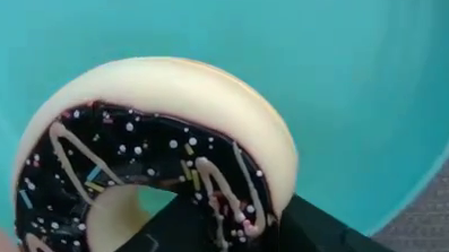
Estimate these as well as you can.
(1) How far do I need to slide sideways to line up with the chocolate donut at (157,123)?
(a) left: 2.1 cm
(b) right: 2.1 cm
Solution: a
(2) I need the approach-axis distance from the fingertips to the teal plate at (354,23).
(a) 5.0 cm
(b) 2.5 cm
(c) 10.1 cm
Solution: a
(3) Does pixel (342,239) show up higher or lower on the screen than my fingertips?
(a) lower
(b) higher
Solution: a
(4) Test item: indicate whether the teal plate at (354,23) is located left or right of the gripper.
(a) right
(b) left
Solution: a
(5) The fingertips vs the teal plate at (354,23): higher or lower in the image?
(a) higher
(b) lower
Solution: b
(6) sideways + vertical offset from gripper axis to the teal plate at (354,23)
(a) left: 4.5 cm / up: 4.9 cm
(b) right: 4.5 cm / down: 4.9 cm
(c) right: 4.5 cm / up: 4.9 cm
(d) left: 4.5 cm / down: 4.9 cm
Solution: c
